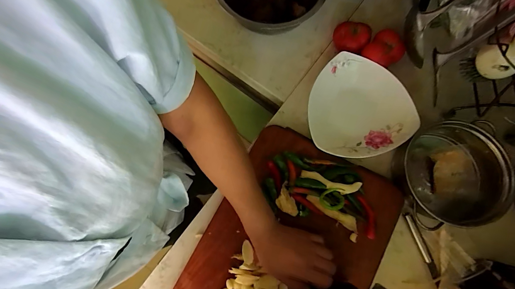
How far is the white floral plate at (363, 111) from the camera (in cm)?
46.9
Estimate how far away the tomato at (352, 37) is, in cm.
49.7
